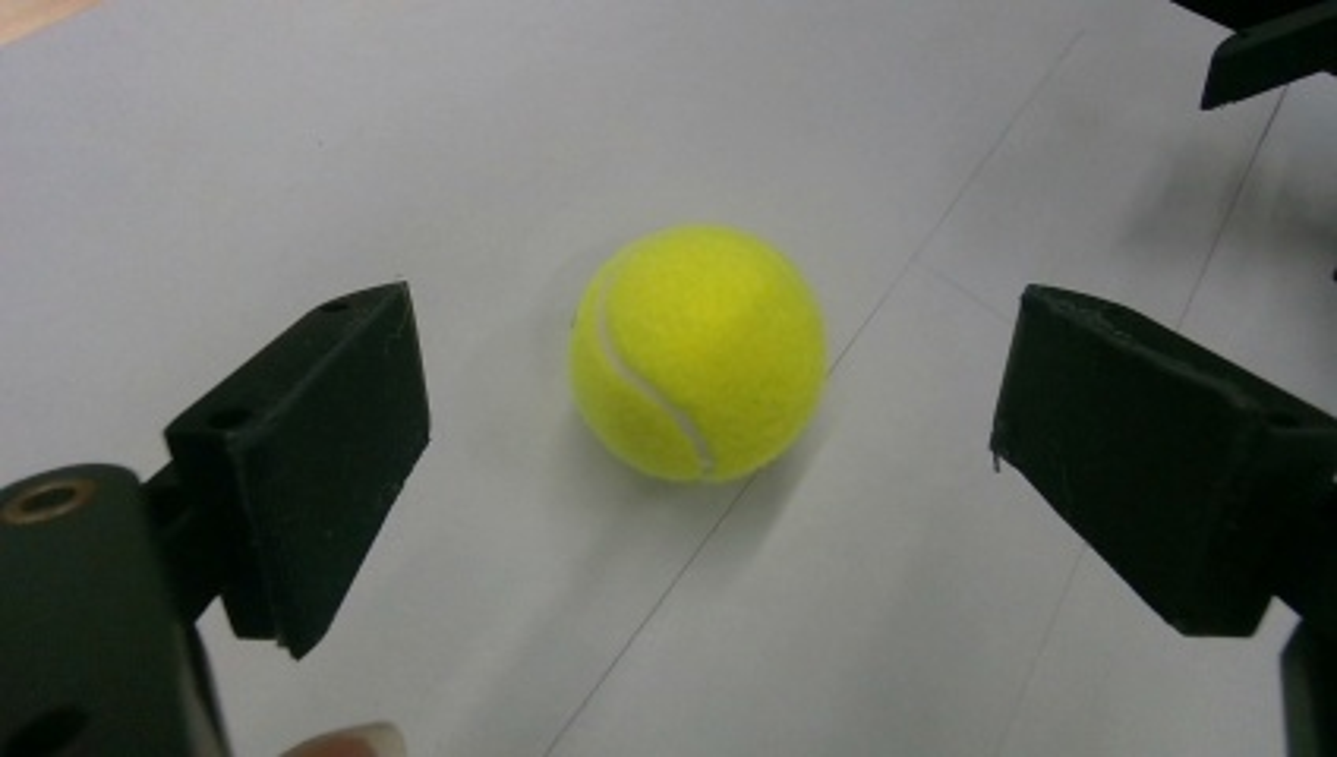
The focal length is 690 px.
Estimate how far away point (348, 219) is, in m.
0.23
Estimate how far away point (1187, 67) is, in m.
0.33
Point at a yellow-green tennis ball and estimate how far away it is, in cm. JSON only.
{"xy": [698, 335], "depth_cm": 15.0}
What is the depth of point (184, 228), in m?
0.22
